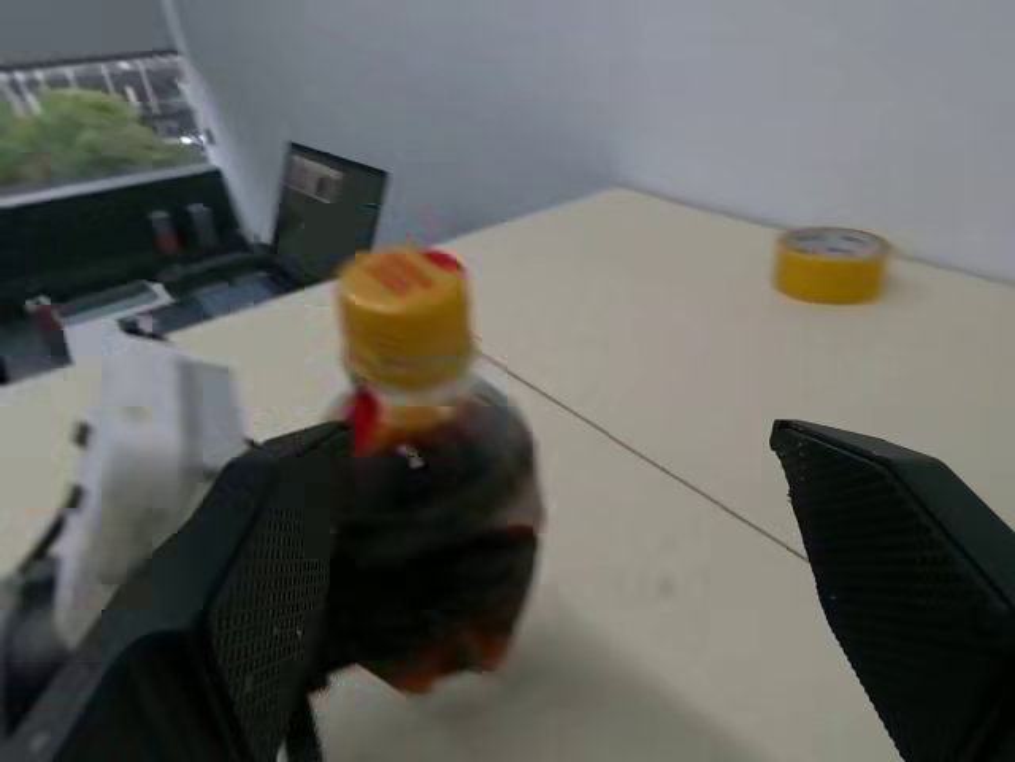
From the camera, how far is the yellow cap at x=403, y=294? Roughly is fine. 12 cm
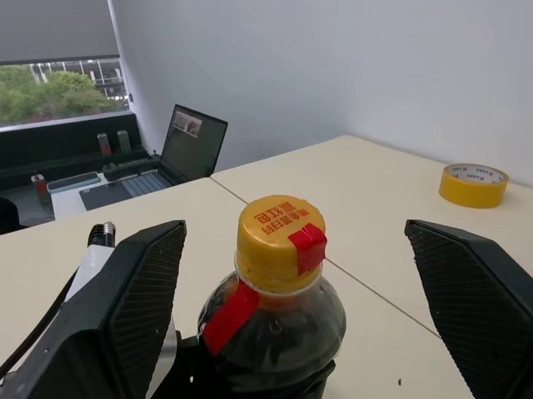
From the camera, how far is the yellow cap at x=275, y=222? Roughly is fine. 10 cm
